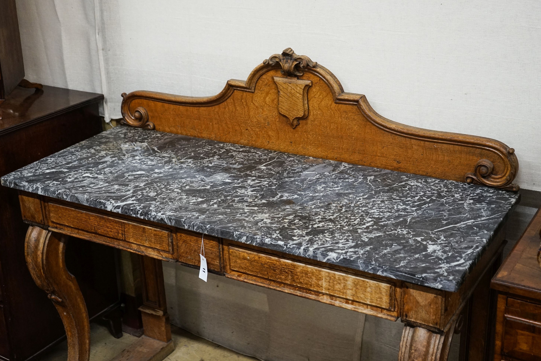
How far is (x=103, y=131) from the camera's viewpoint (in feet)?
8.01

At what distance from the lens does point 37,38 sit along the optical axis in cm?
248

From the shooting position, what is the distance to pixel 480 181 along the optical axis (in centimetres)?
171

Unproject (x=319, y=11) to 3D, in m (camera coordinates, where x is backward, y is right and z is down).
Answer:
(-1.87, 0.16, -0.55)

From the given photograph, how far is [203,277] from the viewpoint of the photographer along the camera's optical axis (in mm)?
1585

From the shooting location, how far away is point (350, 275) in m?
1.39

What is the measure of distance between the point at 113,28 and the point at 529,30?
152cm

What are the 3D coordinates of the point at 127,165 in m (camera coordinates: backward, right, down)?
(-1.91, -0.48, -0.05)

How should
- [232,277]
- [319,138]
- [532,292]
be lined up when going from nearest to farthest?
1. [532,292]
2. [232,277]
3. [319,138]

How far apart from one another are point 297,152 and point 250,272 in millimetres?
608

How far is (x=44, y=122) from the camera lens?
215 cm

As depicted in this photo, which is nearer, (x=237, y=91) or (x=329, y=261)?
(x=329, y=261)

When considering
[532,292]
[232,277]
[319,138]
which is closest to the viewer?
[532,292]

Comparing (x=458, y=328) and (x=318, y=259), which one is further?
(x=458, y=328)

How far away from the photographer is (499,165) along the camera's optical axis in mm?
1683

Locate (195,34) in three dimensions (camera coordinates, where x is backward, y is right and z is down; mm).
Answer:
(-2122, -278, -541)

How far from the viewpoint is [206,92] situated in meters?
2.18

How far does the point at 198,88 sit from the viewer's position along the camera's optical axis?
86.2 inches

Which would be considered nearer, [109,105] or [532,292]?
[532,292]

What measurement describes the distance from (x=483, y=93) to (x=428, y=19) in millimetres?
273

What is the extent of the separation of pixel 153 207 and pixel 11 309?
94 cm

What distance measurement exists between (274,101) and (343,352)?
1013 mm

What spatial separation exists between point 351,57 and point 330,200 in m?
0.52
